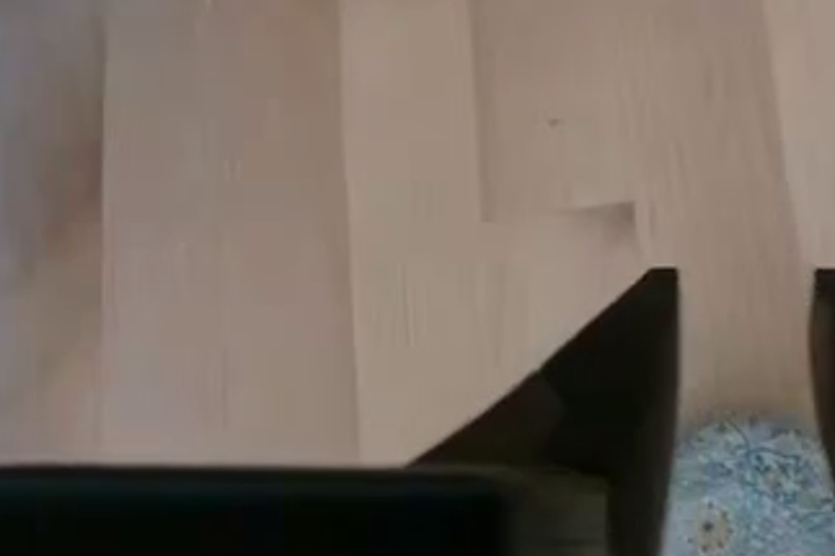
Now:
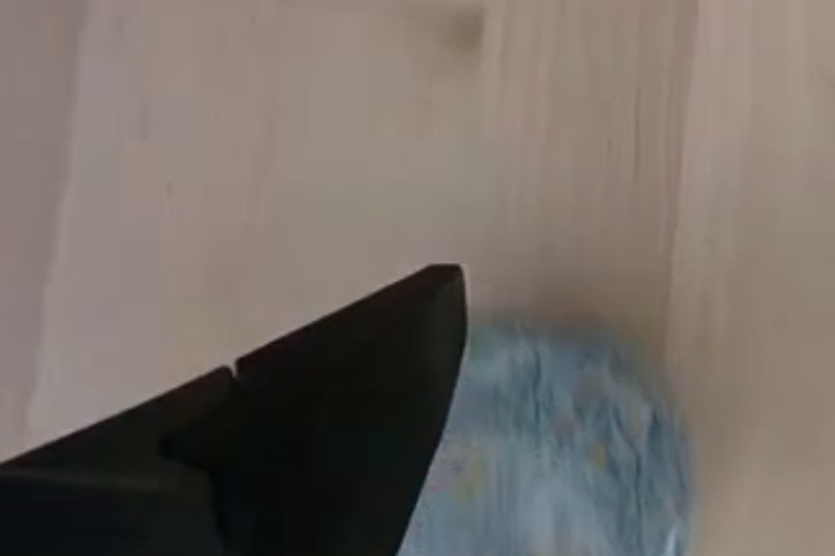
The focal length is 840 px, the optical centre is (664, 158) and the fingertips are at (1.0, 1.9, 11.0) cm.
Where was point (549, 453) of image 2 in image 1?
[770, 502]
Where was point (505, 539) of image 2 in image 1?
out of view
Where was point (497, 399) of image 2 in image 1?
[725, 472]
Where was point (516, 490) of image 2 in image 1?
[753, 534]
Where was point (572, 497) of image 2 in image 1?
[792, 530]
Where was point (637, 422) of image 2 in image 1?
[821, 468]
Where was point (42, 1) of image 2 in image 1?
[315, 264]
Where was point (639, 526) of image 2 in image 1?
out of view
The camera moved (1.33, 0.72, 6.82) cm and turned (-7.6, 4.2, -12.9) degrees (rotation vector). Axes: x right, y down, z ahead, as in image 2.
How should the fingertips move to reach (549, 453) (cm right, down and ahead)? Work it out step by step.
Match in image 1: (770, 502)
Lens distortion: small
Without the rotation = (770, 502) rotated by (7.6, -4.2, 12.9) degrees = (642, 385)
Disparity in x = 642 - 549 = 93 px
Pixels from centre = 642 - 664 = -22 px
Depth = (focal length * move right - pixels from centre * move ahead) / disparity = (840 * 1.33 - (-22) * 6.82) / 93 = (1117.2 - (-150.04)) / 93 = 1267.24 / 93 = 13.6 cm
Right of the camera = (x - centre x) * depth / focal length = (549 - 664) * 13.6 / 840 = -1.9 cm
Down from the camera = (y - centre y) * depth / focal length = (453 - 158) * 13.6 / 840 = 4.8 cm
Offset = (right, down, depth) - fingertips = (-1.9, 4.8, 13.6) - (1.0, 1.9, 11.0) = (-2.9, 2.9, 2.6) cm
Is that point where the fingertips would close? no
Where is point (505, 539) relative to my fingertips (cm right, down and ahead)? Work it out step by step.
Match in image 1: out of view, so can't triangulate
Depth ~ 14.2 cm
Right of the camera = (x - centre x) * depth / focal length = (505 - 664) * 14.2 / 840 = -2.7 cm
Down from the camera = (y - centre y) * depth / focal length = (539 - 158) * 14.2 / 840 = 6.4 cm
Offset = (right, down, depth) - fingertips = (-2.7, 6.4, 14.2) - (1.0, 1.9, 11.0) = (-3.7, 4.5, 3.2) cm
Is that point where the fingertips would close? no
